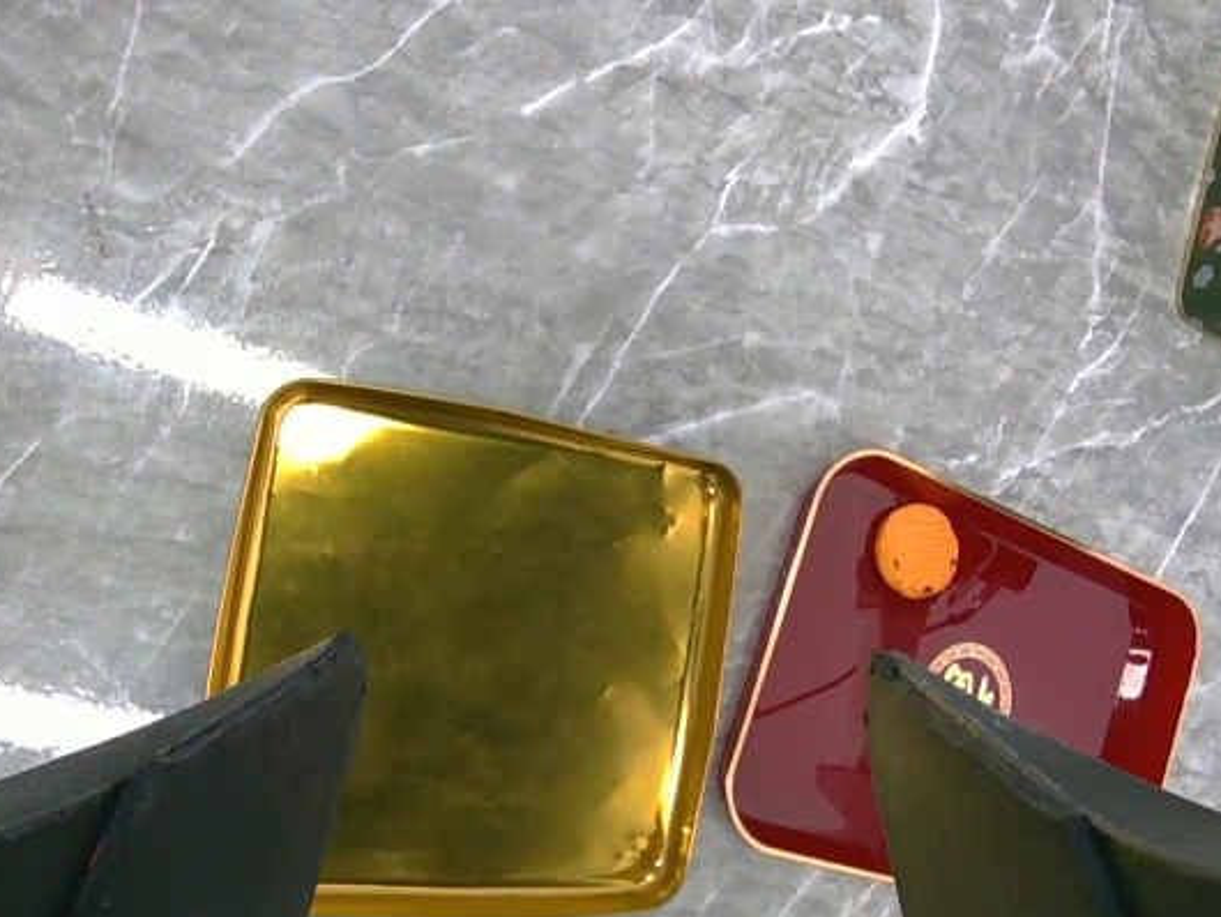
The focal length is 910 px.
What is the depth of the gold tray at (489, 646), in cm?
32.7
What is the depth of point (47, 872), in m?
0.073
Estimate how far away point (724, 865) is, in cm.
36.9
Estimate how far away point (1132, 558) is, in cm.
45.3
